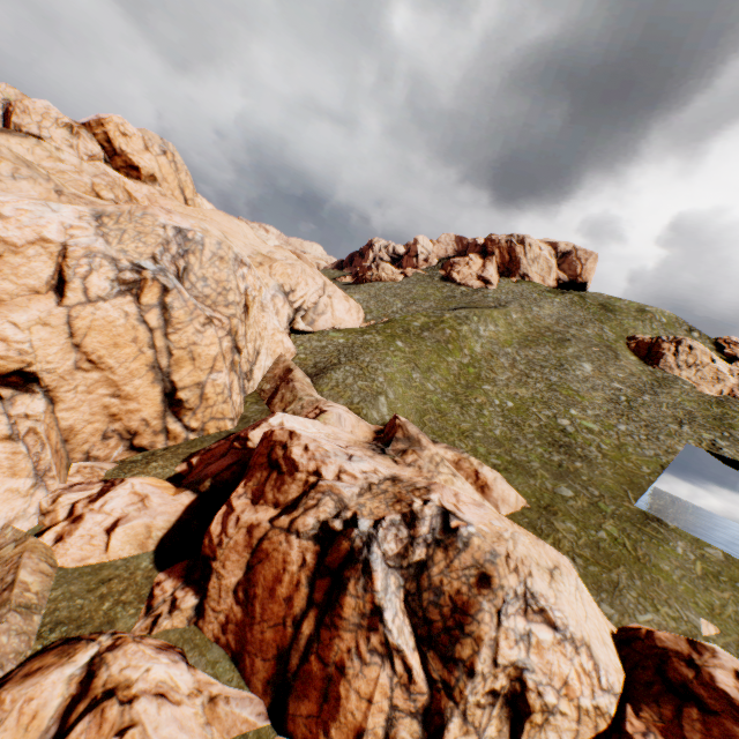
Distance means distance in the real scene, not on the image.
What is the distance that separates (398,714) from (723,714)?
9.89 meters

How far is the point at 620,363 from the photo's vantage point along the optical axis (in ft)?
185

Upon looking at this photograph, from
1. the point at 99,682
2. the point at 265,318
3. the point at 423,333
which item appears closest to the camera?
the point at 99,682

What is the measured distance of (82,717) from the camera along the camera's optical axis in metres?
10.5

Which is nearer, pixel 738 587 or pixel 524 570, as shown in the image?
pixel 524 570

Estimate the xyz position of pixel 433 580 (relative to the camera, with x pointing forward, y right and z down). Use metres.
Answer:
(13.43, 2.33, 7.66)

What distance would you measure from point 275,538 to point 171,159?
4877cm

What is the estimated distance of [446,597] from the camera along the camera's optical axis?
42.4 ft

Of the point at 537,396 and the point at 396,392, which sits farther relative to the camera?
the point at 537,396

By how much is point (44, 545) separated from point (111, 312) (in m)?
11.9

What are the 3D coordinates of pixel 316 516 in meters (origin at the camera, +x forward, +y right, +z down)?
(15.07, -2.14, 6.00)

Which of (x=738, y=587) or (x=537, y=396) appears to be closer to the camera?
(x=738, y=587)

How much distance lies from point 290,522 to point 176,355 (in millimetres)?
14694

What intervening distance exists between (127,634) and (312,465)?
29.0ft

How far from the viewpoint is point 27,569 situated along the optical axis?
582 inches

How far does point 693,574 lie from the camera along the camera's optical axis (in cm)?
2177

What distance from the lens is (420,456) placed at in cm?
2488

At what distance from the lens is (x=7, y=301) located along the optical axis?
59.4 feet

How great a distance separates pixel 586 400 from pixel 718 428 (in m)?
13.2

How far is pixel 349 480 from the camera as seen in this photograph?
16938 millimetres

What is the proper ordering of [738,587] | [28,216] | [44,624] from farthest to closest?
[738,587] > [28,216] > [44,624]

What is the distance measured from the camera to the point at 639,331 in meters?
70.2

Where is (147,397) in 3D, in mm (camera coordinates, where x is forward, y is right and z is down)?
(23516, -14146, 1800)
